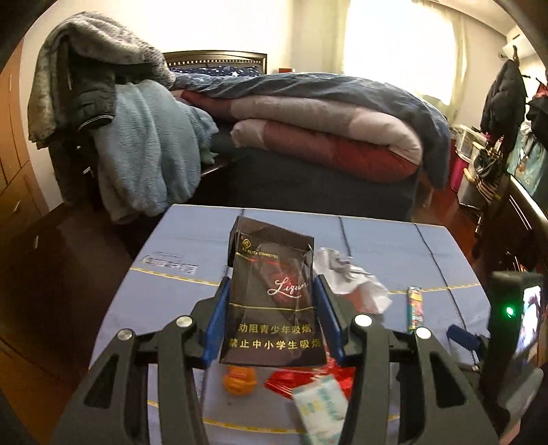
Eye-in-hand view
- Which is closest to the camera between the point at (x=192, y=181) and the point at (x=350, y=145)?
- The point at (x=350, y=145).
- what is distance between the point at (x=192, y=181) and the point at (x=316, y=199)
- 33.8cm.
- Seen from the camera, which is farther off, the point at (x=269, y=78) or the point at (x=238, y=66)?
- The point at (x=238, y=66).
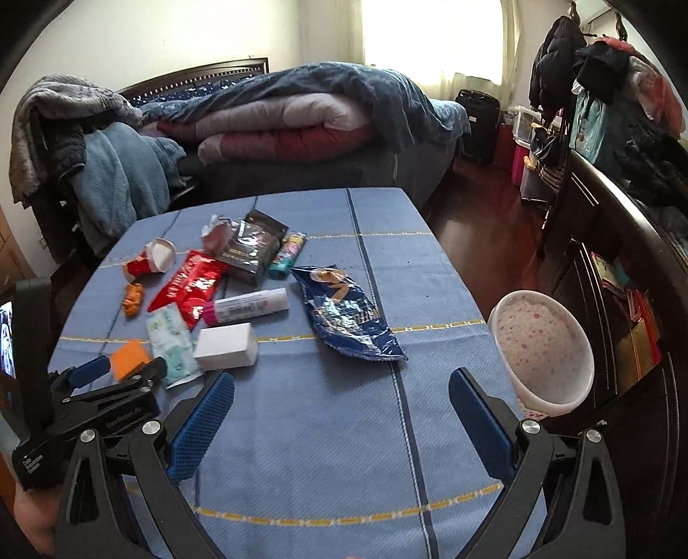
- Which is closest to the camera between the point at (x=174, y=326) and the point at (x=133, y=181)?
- The point at (x=174, y=326).
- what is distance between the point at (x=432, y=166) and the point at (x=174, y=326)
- 117.2cm.
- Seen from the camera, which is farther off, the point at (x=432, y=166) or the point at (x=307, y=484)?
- The point at (x=432, y=166).
